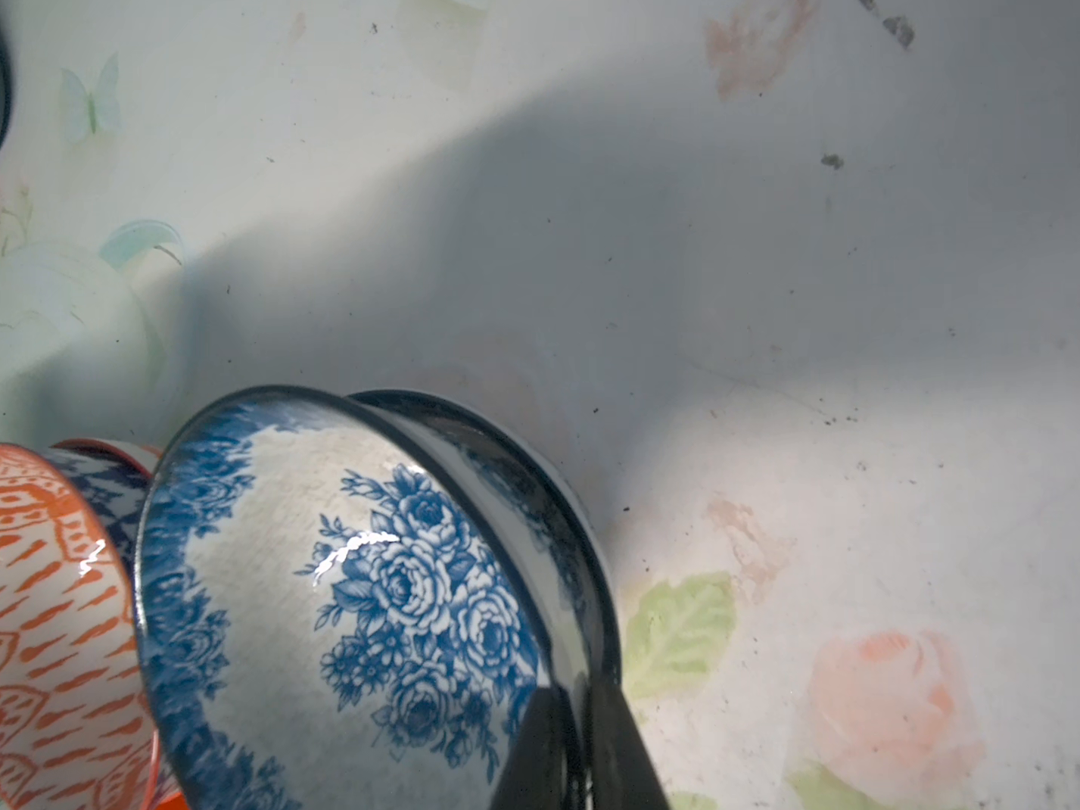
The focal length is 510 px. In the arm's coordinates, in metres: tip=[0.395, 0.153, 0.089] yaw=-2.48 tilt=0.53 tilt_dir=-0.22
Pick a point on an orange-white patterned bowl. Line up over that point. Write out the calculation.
Orange-white patterned bowl: at (29, 580)
Spot straight below the gripper: (650, 566)
Error right in the picture ~ -0.219 m
Error up in the picture ~ -0.013 m
Picture right, in the arm's axes = (cos(yaw), sin(yaw)) = (cos(-2.48), sin(-2.48)) = (-0.789, -0.614)
Picture up, in the arm's axes = (-sin(yaw), cos(yaw)) = (0.614, -0.789)
Move = error right * picture right + error up * picture up = -0.219 * (-0.789, -0.614) + (-0.013) * (0.614, -0.789) = (0.165, 0.145) m
Target = tip + move = (0.395, 0.153) + (0.165, 0.145) = (0.560, 0.298) m
Length of the move = sqrt(0.165**2 + 0.145**2) = 0.220 m
Lined up already (within 0.02 m)? 0.220 >= 0.02, so no
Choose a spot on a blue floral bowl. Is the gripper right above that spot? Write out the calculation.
Blue floral bowl: at (352, 646)
Spot straight below the gripper: (650, 566)
Error right in the picture ~ -0.071 m
Error up in the picture ~ -0.012 m
Picture right, in the arm's axes = (cos(yaw), sin(yaw)) = (cos(-2.48), sin(-2.48)) = (-0.789, -0.614)
Picture up, in the arm's axes = (-sin(yaw), cos(yaw)) = (0.614, -0.789)
Move = error right * picture right + error up * picture up = -0.071 * (-0.789, -0.614) + (-0.012) * (0.614, -0.789) = (0.049, 0.053) m
Target = tip + move = (0.395, 0.153) + (0.049, 0.053) = (0.444, 0.206) m
Length of the move = sqrt(0.049**2 + 0.053**2) = 0.072 m
Lined up (within 0.02 m)? 0.072 >= 0.02, so no
